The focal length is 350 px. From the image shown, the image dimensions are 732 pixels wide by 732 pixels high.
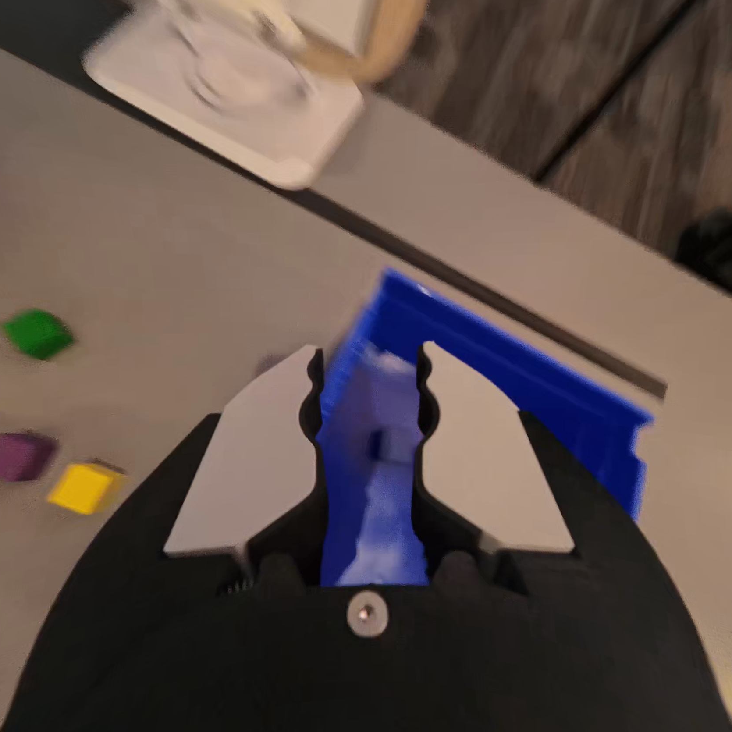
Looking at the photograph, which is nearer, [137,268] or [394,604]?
[394,604]

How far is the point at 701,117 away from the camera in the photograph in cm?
171.3

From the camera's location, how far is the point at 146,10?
1.196 ft

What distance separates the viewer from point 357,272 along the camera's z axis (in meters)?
0.342

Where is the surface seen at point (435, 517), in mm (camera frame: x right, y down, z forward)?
(14, 30, 69)

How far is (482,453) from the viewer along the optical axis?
0.265 feet

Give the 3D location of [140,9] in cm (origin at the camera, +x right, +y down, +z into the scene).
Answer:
(-22.9, -36.5, 36.9)

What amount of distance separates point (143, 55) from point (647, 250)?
1.929 feet

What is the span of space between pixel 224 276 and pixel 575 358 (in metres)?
0.355

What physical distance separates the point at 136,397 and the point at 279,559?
27.4 cm

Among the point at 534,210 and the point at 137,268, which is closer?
the point at 137,268

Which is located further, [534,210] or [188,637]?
[534,210]

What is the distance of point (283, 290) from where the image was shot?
324mm

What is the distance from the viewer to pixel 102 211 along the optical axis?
312 millimetres

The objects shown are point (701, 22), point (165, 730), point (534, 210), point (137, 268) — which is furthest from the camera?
point (701, 22)

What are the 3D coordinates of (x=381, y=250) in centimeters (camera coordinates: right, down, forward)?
(1.8, -11.6, 35.4)

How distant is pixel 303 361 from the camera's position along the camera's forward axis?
0.116m

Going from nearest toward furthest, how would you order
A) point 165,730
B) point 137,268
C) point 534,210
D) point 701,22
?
point 165,730 → point 137,268 → point 534,210 → point 701,22

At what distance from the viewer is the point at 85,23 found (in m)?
0.353

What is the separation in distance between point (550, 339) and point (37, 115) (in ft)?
1.717

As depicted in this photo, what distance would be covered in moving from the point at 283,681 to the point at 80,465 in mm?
269

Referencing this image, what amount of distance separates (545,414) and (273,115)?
0.393 metres

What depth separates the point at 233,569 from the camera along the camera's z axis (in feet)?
0.206
